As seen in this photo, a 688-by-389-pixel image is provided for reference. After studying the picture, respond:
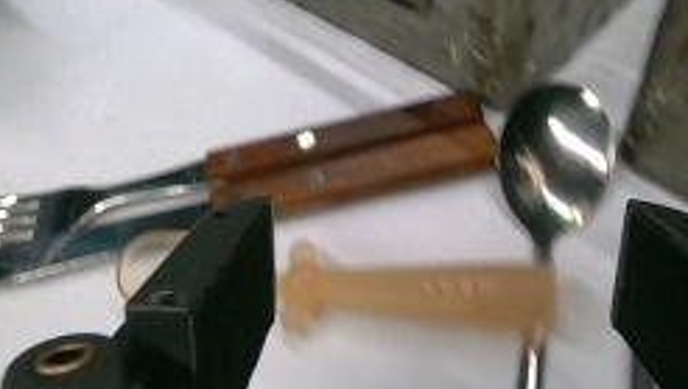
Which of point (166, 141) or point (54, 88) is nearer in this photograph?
point (166, 141)

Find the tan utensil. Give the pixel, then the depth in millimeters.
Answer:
(423, 292), 166 millimeters

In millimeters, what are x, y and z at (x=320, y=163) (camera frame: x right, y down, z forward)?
(-8, -10, 205)

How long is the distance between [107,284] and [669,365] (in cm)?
17.3

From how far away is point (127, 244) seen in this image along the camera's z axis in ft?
0.67

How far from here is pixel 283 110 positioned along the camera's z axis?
9.26 inches

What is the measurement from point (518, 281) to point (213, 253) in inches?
3.99

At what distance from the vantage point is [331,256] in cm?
19.4

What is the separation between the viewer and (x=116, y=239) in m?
0.21

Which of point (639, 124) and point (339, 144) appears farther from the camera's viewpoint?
point (339, 144)

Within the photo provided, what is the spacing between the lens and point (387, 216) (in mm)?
199

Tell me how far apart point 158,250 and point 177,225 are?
10 millimetres

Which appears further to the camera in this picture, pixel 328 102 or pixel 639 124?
pixel 328 102

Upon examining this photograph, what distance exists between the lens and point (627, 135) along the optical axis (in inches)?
7.26

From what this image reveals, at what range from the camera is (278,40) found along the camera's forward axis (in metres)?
0.26

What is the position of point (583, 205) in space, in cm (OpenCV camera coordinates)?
(7.3, 0.3, 18.1)

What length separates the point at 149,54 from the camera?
0.891 ft

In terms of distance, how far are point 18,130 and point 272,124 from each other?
10.9 cm
